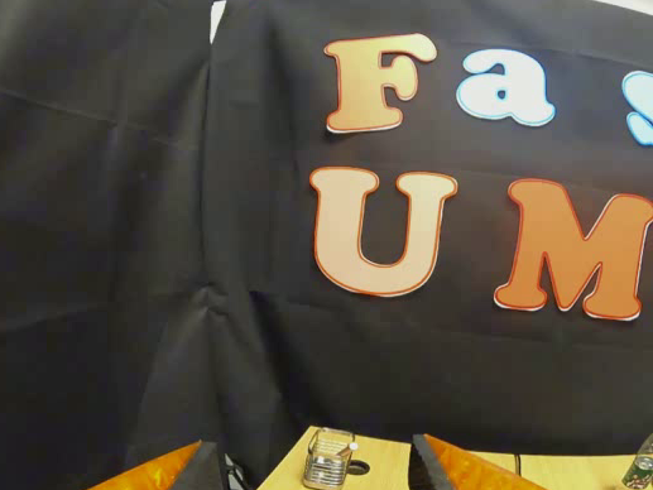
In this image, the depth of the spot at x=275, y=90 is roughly 38.5 inches.
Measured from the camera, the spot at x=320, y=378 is 37.2 inches away.
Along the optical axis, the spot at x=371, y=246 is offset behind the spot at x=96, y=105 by 11.4 inches.
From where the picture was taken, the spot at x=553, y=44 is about 30.8 inches away.
